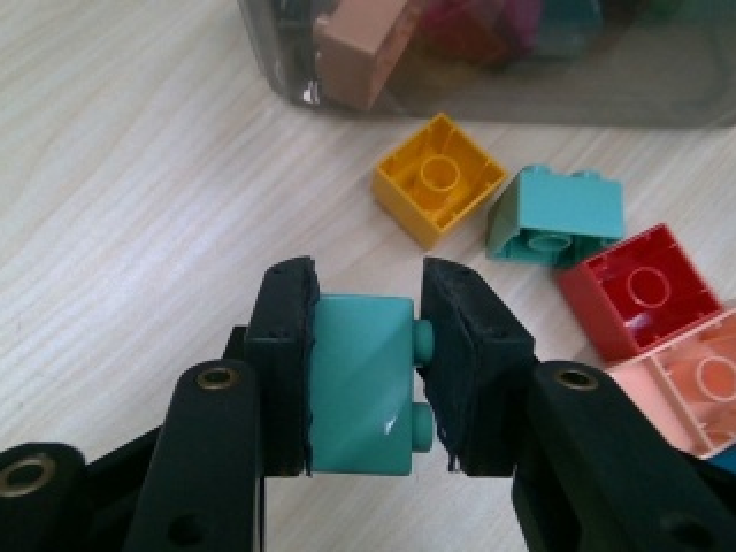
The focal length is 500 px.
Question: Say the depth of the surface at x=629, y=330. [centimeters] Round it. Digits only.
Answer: 16

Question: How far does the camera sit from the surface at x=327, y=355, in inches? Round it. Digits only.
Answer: 4

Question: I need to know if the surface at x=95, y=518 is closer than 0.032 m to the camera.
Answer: no

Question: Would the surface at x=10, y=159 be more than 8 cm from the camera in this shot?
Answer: yes

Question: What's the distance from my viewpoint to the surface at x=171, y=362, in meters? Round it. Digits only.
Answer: 0.16

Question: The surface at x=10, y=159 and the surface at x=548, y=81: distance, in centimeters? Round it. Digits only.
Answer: 20

